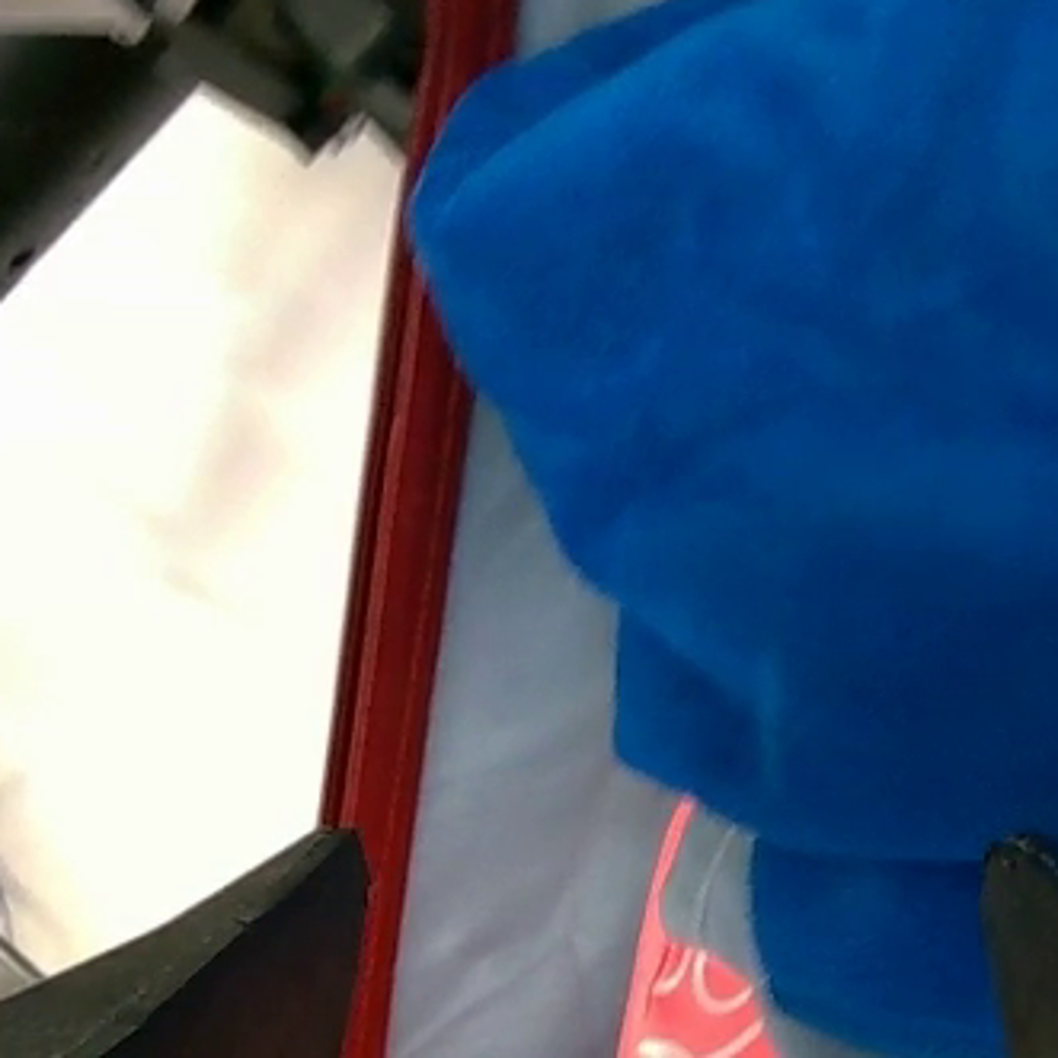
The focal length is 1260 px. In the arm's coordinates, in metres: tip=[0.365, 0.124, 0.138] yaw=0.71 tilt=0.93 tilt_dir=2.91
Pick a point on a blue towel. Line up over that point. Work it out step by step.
Blue towel: pixel (1050, 433)
Where the gripper would land: (826, 794)
Error right in the picture ~ 0.026 m
Error up in the picture ~ 0.049 m
Picture right, in the arm's axes = (cos(yaw), sin(yaw)) = (cos(0.71), sin(0.71)) = (0.758, 0.652)
Picture up, in the arm's axes = (-sin(yaw), cos(yaw)) = (-0.652, 0.758)
Move = error right * picture right + error up * picture up = 0.026 * (0.758, 0.652) + 0.049 * (-0.652, 0.758) = (-0.012, 0.054) m
Goal = tip + move = (0.365, 0.124) + (-0.012, 0.054) = (0.353, 0.178) m
Distance to move = sqrt((-0.012)**2 + 0.054**2) = 0.055 m
Already lined up (within 0.02 m)? 0.055 >= 0.02, so no
